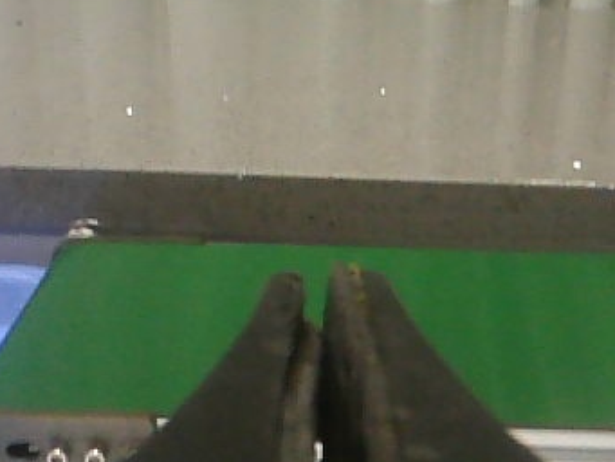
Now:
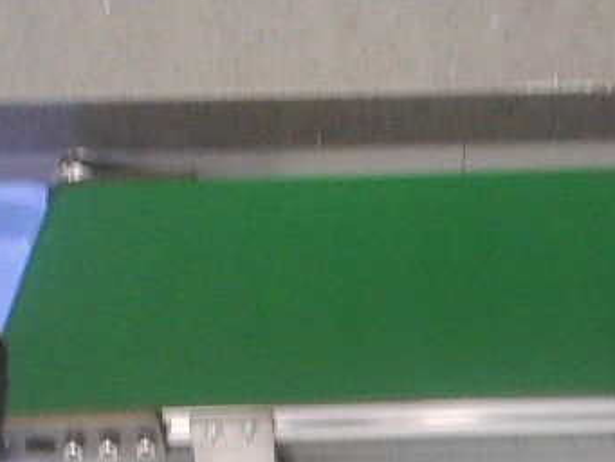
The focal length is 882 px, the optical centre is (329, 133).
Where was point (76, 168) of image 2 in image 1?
[86, 231]
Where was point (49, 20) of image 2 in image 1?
[73, 117]
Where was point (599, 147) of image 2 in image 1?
[605, 252]
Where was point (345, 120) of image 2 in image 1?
[354, 206]
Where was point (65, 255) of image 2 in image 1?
[67, 293]
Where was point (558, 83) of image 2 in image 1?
[562, 182]
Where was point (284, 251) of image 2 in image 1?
hidden
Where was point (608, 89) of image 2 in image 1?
[611, 188]
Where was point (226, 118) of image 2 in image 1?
[237, 198]
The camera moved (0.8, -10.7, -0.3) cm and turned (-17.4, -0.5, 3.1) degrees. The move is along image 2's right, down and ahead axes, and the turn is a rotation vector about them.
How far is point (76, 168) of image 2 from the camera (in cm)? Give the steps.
Same point in image 1: (86, 231)
Lens distortion: small
With the camera's turn undone = (86, 231) rotated by (17.4, 0.5, -3.1) degrees = (90, -26)
Shift in y = -26 - 168 = -194 px
Pixels from centre = -26 - 133 = -159 px
Depth = (focal length × move down - pixels from centre × move ahead) / shift = (882 × (-10.7) - (-159) × (-0.3)) / (-194) = (-9437.4 - 47.7) / (-194) = -9485.1 / (-194) = 48.9 cm
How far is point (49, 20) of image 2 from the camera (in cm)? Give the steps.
Same point in image 1: (73, 117)
Lens distortion: small
With the camera's turn undone = (73, 117) rotated by (17.4, 0.5, -3.1) degrees = (60, -146)
Shift in y = -146 - 20 = -166 px
Pixels from centre = -146 - 133 = -279 px
Depth = (focal length × move down - pixels from centre × move ahead) / shift = (882 × (-10.7) - (-279) × (-0.3)) / (-166) = (-9437.4 - 83.7) / (-166) = -9521.1 / (-166) = 57.4 cm
